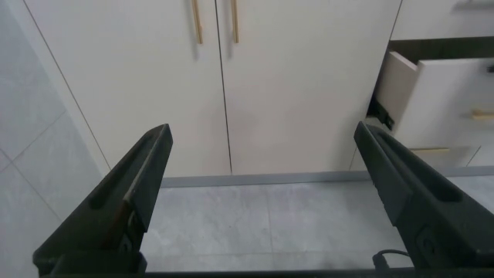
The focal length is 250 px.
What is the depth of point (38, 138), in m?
0.58
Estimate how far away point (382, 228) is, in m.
0.82
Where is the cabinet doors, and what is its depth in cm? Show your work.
Position in the image: (231, 77)
Opposite edges: (224, 86), (373, 86)
Apparent size = 373 − 224 = 149 px
Real size ≈ 40.9 cm
Distance from the camera = focal length × real size / apparent size = 250 × 40.9 / 149 = 68.6 cm
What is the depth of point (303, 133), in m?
0.78
